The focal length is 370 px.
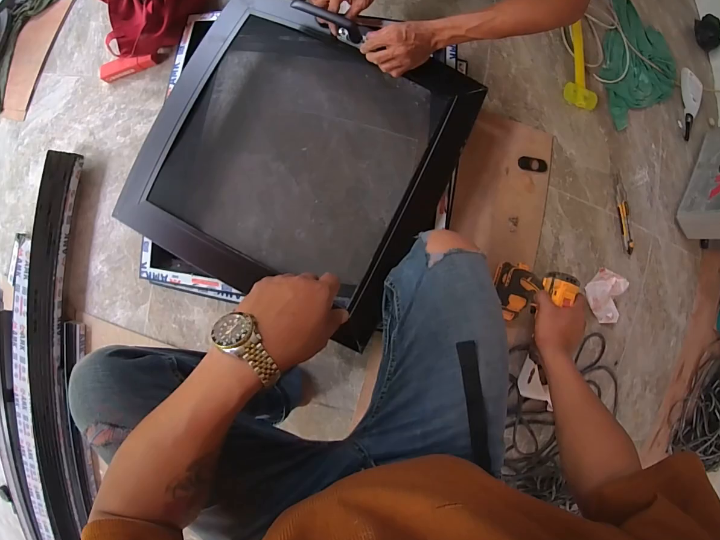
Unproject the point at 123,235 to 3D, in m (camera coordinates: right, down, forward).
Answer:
(-0.539, -0.071, 0.719)

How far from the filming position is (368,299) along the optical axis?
642 mm

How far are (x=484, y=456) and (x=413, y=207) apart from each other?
0.423 m

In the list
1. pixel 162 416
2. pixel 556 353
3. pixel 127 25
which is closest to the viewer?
pixel 162 416

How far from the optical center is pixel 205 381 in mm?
289

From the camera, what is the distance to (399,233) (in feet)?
2.102

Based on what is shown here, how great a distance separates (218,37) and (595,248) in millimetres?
972

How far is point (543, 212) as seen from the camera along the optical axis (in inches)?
29.88

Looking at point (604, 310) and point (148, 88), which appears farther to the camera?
point (604, 310)

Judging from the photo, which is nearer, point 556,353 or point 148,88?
point 556,353

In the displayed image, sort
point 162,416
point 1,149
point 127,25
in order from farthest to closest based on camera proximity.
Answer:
point 1,149
point 127,25
point 162,416

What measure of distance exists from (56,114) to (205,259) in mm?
657

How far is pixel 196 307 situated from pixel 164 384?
0.420 meters

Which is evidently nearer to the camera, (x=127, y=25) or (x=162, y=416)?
(x=162, y=416)

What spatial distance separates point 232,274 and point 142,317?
305 mm

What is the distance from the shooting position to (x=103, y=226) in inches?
27.97

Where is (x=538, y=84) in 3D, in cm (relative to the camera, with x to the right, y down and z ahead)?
(43.9, -43.0, 73.2)

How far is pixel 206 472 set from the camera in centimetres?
29.3

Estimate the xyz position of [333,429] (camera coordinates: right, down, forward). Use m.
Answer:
(-0.055, 0.366, 0.789)

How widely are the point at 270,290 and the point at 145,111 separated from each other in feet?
2.143

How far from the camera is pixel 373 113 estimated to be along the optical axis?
28.46 inches

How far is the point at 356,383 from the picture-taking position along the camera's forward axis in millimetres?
774

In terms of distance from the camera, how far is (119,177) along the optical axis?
0.704 meters
